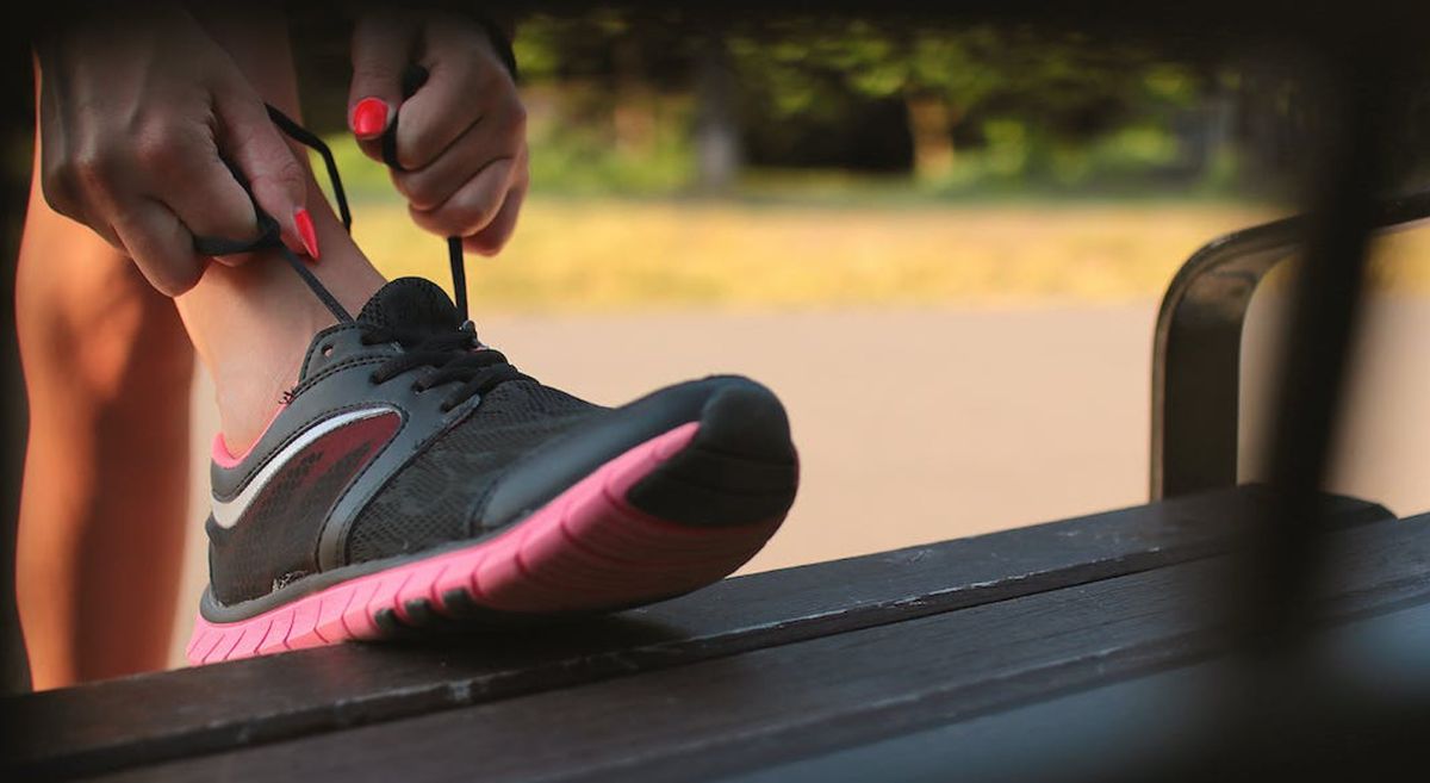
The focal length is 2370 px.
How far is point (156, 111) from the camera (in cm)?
101.6
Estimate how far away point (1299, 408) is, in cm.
74.2
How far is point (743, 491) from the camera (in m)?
0.883
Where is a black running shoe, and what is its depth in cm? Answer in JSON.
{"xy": [471, 483], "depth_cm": 95.8}
